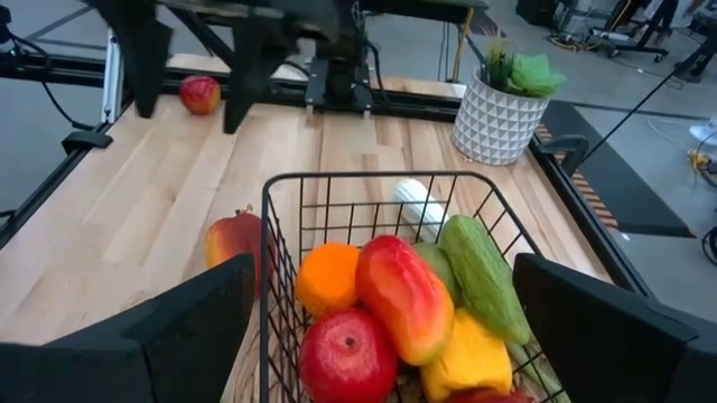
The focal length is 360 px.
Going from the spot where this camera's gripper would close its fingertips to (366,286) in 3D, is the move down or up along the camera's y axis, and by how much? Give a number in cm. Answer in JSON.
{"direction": "down", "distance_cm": 4.7}

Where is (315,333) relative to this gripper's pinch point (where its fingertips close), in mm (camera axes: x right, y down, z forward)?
(-41, 79, 164)

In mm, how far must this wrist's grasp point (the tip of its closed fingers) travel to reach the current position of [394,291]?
170

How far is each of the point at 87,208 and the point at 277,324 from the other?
285 mm

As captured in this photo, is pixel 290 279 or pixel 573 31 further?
pixel 573 31

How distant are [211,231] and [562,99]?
3627 mm

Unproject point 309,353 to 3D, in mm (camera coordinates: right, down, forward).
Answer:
(-34, 110, 265)

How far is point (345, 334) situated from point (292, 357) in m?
0.089

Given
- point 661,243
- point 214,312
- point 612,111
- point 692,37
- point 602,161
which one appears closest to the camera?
point 214,312

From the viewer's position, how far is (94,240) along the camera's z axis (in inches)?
16.01

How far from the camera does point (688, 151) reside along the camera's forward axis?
106.75 inches

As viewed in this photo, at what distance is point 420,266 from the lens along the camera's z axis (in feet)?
0.936

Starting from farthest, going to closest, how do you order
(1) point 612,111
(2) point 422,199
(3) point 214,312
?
(1) point 612,111
(2) point 422,199
(3) point 214,312

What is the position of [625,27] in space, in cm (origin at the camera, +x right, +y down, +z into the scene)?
(323.4, -211.7, 428.8)

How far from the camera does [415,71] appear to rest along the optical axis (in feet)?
9.760

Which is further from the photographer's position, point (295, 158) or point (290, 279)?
point (295, 158)

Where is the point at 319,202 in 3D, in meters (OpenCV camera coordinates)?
(-0.050, -0.003, 0.500)

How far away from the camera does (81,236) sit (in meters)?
0.408

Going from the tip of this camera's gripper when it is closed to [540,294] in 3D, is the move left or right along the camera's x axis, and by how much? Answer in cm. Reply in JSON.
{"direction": "right", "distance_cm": 3.7}

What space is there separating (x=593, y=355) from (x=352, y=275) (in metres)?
0.264

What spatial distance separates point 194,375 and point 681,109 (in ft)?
14.791

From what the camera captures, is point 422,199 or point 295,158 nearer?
point 422,199

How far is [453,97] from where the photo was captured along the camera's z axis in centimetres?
75.1

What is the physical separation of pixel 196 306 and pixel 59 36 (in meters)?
3.667

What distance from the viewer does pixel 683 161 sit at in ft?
8.483

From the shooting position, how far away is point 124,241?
411mm

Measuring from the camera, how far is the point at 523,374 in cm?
35.1
